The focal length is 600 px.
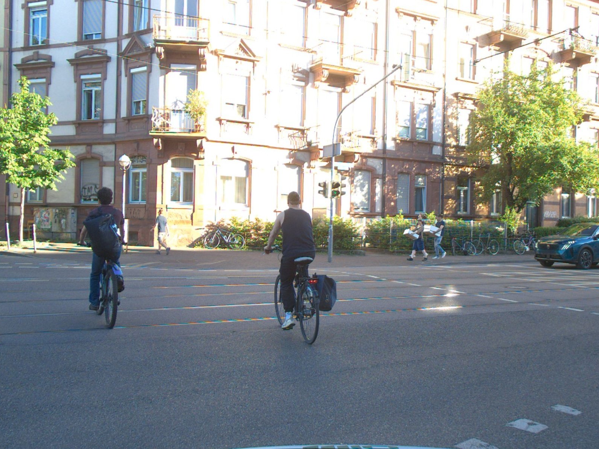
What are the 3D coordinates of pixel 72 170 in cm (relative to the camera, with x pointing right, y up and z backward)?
(-1080, 248, -2915)

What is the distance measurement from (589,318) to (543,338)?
88.8 inches

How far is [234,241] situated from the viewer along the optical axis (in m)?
25.9

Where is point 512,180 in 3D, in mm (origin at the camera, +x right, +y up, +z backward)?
(10466, 2056, -29358)

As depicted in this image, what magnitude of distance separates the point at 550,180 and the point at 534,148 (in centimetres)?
176

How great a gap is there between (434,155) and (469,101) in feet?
13.3

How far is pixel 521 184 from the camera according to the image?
29.3m

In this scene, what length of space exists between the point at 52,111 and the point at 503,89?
73.4 feet

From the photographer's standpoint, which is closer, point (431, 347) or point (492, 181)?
point (431, 347)

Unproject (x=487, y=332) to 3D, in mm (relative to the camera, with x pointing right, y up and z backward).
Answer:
(2600, -1415, -8275)

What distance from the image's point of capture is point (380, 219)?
3096 centimetres

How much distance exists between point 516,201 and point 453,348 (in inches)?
1000

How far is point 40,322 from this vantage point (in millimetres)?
8195

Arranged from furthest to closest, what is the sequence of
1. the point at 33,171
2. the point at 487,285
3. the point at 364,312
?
the point at 33,171
the point at 487,285
the point at 364,312

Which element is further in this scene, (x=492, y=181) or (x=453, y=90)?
(x=453, y=90)

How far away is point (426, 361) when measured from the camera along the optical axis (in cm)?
654

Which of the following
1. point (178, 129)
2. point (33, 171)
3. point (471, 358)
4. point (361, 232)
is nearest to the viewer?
point (471, 358)

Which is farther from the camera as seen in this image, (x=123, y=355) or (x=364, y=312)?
(x=364, y=312)

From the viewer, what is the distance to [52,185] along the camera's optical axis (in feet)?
85.1

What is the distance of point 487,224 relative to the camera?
2997 cm

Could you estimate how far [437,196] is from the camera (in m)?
32.5

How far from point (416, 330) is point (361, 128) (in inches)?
912

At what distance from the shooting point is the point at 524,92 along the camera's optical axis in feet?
103
